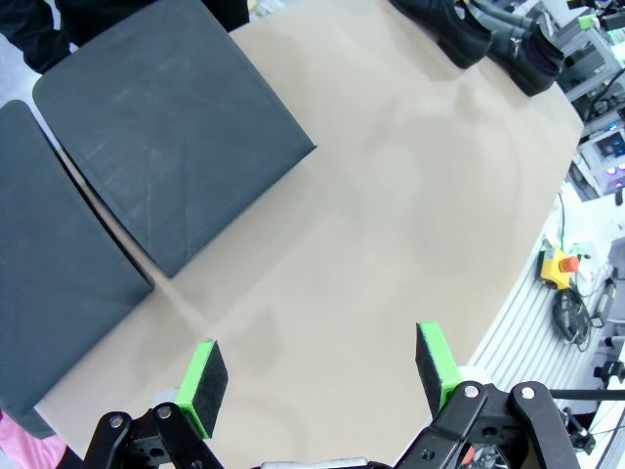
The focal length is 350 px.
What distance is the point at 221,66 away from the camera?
1.113 ft

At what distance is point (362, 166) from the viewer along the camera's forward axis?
47.7 centimetres

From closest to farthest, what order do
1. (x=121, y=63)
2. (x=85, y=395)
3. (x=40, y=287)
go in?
(x=40, y=287) → (x=121, y=63) → (x=85, y=395)

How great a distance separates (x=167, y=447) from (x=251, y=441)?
344 mm

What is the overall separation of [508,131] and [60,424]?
85.5cm

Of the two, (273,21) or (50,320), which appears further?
(273,21)

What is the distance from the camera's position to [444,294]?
1.578 feet

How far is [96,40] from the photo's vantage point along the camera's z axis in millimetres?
276

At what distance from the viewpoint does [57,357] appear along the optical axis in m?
0.27

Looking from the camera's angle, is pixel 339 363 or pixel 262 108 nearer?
pixel 262 108

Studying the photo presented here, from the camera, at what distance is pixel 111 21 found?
423 mm

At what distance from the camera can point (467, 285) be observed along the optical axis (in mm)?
497

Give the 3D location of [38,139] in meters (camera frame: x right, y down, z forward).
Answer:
(-0.264, -0.097, 0.254)

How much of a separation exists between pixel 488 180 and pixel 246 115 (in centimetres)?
41.9

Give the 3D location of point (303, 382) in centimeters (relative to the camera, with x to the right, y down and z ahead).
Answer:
(-1.4, 16.9, 40.0)

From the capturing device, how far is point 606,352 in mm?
774

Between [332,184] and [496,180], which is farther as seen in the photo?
[496,180]

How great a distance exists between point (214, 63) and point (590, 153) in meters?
3.11

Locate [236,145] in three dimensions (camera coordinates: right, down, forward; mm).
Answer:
(-81, -99, 351)

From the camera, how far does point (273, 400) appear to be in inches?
15.20

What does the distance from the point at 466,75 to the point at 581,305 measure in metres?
0.66

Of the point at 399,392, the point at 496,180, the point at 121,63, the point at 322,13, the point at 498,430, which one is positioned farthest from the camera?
the point at 496,180

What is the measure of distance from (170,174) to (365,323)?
0.29 m
